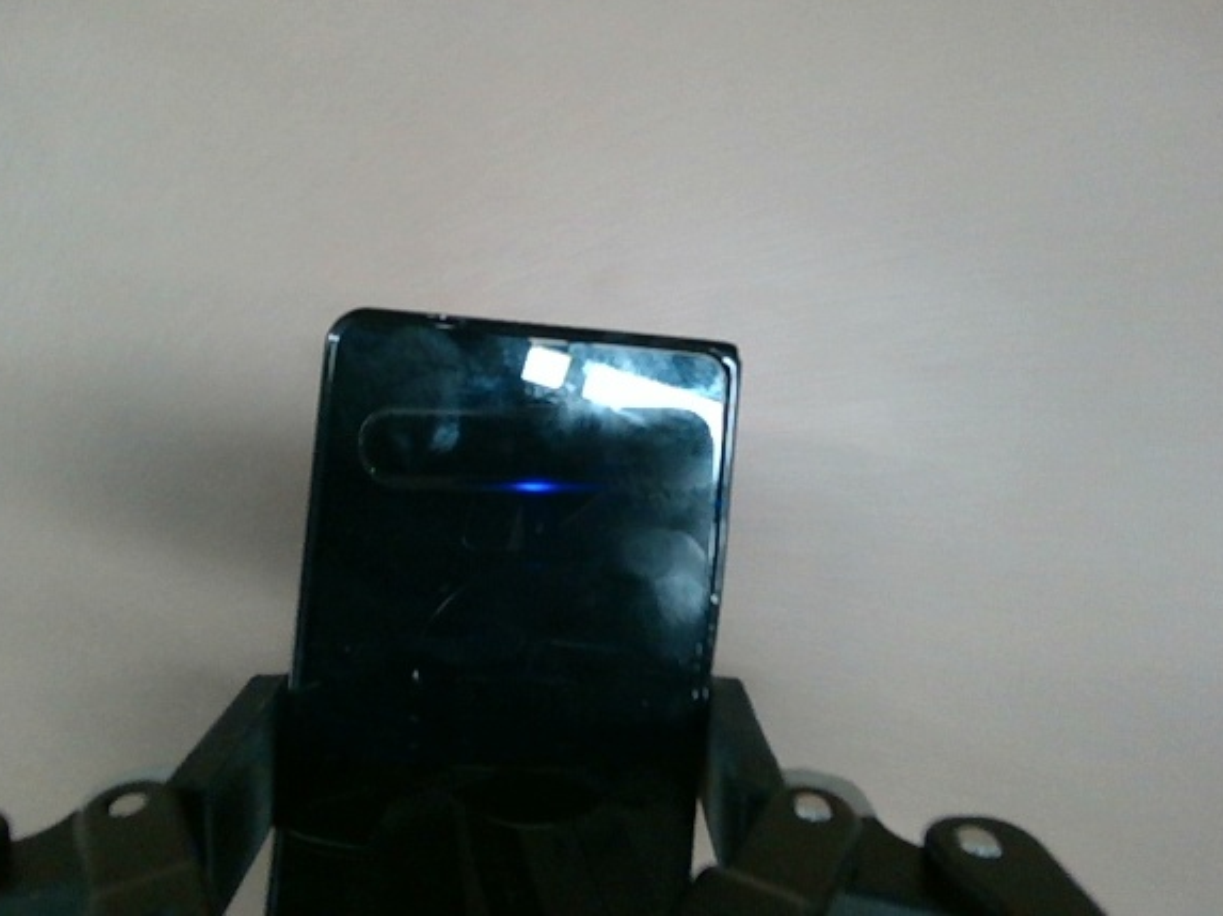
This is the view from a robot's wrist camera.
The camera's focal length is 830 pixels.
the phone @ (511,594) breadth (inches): 2.7
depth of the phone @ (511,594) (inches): 5.4
